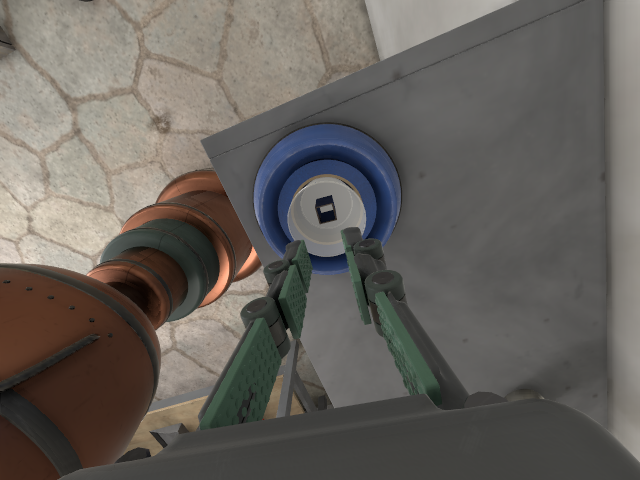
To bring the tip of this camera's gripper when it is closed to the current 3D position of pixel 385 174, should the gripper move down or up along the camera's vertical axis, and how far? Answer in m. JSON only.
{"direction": "up", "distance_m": 0.083}

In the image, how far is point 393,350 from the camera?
92mm

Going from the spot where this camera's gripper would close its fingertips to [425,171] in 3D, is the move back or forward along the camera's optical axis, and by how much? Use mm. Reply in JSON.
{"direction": "forward", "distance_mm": 155}

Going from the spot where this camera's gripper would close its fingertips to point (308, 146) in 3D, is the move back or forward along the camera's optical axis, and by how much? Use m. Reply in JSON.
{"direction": "forward", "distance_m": 0.096}

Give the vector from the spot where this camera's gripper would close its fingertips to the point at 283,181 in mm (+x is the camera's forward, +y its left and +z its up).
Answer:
(141, 47, 84)

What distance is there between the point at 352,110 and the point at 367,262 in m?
0.236

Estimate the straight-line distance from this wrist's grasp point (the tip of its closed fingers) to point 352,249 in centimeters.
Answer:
2.4

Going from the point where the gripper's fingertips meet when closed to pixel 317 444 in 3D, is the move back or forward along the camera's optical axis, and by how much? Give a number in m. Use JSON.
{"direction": "back", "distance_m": 0.130}

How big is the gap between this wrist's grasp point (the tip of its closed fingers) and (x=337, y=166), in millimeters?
146

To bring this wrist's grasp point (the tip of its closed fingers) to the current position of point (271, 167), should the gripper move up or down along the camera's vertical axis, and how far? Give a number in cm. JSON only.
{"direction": "up", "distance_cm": 9.0}

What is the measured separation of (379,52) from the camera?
1022 mm

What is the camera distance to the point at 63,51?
1.059 m

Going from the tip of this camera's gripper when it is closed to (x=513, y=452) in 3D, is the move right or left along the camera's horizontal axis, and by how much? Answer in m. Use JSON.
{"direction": "right", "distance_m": 0.020}

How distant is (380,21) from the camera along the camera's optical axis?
0.897 metres

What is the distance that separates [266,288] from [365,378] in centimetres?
104.6

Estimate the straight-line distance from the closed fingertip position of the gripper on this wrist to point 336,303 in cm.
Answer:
23.9

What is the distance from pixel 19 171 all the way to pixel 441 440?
189.1 cm

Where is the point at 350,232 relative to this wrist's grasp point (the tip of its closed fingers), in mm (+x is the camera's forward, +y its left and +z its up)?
(1, -16, 19)

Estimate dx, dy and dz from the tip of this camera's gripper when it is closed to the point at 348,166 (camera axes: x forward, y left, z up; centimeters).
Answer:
(11.1, -2.6, 9.3)

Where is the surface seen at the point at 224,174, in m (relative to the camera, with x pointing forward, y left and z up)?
(0.331, 0.120, 0.082)
